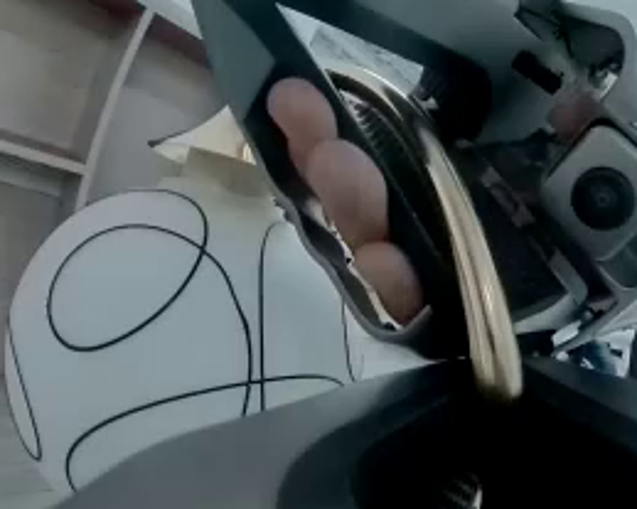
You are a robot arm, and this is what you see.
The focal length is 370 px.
Prompt: So is the point at column 498, row 116 further from the camera than 30 cm, would you say?
Response: no

Prompt: How far away from the viewer does the point at column 601, row 261 sit?
Response: About 9.3 cm.

Prompt: Find the distance between the point at column 576, row 200 and the camera.
Response: The depth is 9.3 cm.

Prompt: How far does the point at column 249, row 109 lie from the point of view of this shot?
Response: 10.0 cm or so.

Prompt: Estimate the camera's range to the point at column 451, row 89.
Response: Maybe 10.2 cm.

